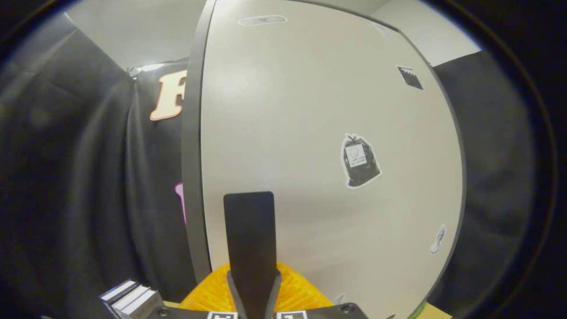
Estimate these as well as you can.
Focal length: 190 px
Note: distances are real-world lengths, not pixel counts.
the spot at pixel (285, 180) → the spot at pixel (132, 225) length = 36.0 in
range to the spot at pixel (269, 62) = 6.8 in
closer to viewer the spot at pixel (197, 66) vs the spot at pixel (132, 225) = the spot at pixel (197, 66)
the spot at pixel (300, 84) vs the spot at pixel (213, 203) closest = the spot at pixel (213, 203)
3D distance between the spot at pixel (213, 203) and the spot at pixel (300, 84) = 5.7 in
the spot at pixel (269, 62) / the spot at pixel (197, 66) distance = 2.9 in
